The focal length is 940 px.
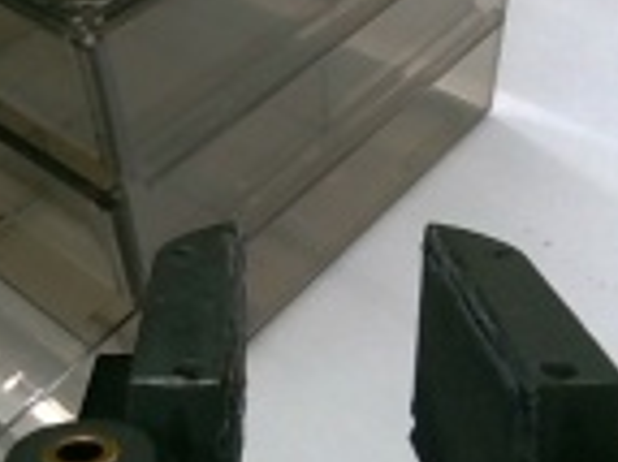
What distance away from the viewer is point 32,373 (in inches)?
8.72

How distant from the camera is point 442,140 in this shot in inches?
10.24

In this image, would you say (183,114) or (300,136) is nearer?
(183,114)

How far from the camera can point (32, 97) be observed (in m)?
0.163

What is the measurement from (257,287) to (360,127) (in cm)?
4.4

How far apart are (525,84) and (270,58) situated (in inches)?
5.31

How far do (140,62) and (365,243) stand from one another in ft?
0.368

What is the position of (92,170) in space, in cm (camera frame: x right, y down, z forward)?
(-3.8, -1.1, 16.5)

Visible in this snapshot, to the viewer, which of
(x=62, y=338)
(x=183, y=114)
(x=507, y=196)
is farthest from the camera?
(x=507, y=196)

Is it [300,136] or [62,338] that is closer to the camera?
[300,136]

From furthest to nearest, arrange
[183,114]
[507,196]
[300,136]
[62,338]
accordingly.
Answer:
[507,196] > [62,338] > [300,136] > [183,114]

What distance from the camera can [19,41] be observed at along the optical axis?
15.4 cm

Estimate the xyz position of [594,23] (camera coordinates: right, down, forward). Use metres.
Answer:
(0.091, -0.067, 0.310)

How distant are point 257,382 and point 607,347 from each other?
82 mm

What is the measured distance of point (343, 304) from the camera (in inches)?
9.23

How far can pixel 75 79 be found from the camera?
148 millimetres

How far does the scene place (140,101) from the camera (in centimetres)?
15.3

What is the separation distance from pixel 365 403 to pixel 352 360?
0.012m

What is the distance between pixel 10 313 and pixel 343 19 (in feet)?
0.371

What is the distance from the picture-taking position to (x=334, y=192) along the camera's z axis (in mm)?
225

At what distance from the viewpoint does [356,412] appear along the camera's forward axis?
21.3 cm

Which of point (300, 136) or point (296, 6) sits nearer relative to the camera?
point (296, 6)

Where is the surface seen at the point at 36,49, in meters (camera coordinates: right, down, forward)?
(-0.045, -0.030, 0.151)
